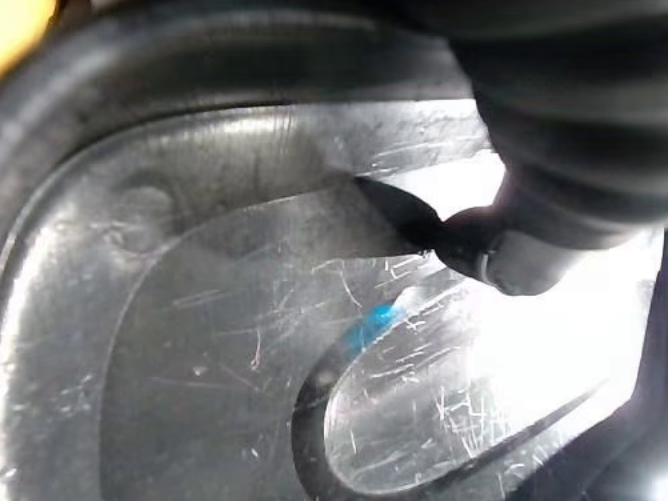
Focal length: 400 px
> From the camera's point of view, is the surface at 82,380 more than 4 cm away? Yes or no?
yes
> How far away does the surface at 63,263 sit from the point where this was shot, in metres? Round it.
0.07 m
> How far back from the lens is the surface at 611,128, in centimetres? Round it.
6 cm
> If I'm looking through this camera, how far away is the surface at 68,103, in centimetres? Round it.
6 cm
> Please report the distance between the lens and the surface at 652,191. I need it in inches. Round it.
3 in
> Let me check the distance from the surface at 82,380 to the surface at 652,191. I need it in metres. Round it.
0.10 m
